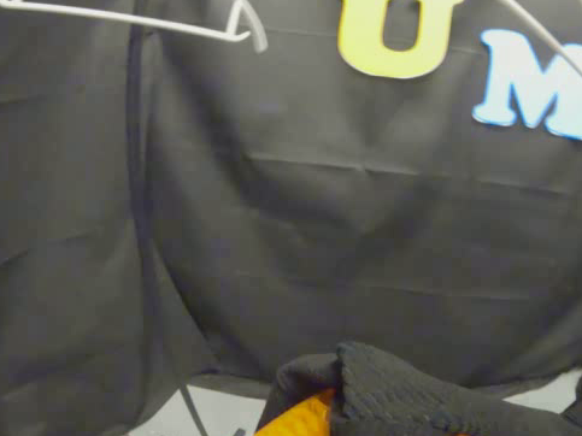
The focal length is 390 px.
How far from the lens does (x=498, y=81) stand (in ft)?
2.466

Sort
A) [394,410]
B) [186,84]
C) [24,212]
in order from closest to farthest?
[394,410] < [24,212] < [186,84]

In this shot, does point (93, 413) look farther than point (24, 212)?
Yes

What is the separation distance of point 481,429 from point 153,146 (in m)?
1.097

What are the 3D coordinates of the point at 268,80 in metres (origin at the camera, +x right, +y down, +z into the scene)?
(-0.065, -0.384, 0.893)

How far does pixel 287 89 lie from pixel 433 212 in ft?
1.676

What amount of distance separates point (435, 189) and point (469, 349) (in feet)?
2.080

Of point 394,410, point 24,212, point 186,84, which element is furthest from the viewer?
point 186,84

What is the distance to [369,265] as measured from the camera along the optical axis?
3.415 ft

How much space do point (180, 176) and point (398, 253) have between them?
0.659 metres

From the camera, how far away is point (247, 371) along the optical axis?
58.12 inches

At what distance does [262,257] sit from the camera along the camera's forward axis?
3.678ft

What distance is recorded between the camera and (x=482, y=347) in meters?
1.062

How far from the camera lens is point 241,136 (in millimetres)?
966

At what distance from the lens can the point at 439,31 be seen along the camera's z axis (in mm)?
749

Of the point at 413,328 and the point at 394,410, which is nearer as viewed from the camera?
the point at 394,410

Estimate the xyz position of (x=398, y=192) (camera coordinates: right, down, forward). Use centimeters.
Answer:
(26.9, -7.1, 92.9)

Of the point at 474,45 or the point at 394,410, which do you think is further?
the point at 474,45

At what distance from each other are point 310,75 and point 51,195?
68.5 centimetres

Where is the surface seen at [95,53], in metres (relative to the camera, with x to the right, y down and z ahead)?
(-0.468, -0.413, 0.728)

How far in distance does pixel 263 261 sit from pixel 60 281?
22.86 inches

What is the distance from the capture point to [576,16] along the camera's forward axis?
0.623m

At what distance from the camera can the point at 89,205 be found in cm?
85.2
